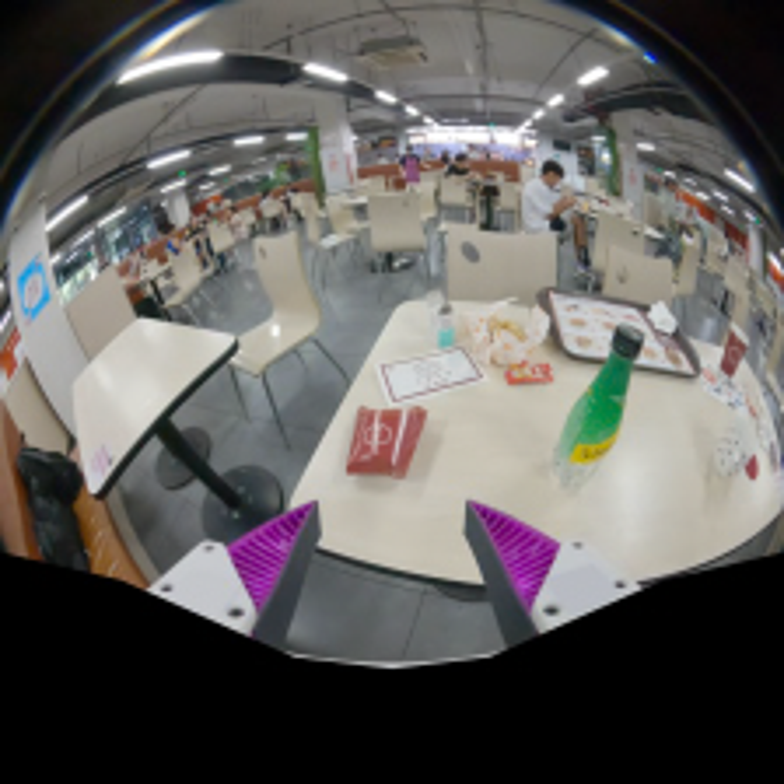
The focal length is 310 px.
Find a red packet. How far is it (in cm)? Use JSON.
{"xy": [386, 439], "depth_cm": 37.9}
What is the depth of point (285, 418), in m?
1.607
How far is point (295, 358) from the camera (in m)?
2.003
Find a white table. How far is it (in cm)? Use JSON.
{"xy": [456, 491], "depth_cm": 35.2}
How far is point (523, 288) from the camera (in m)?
0.827
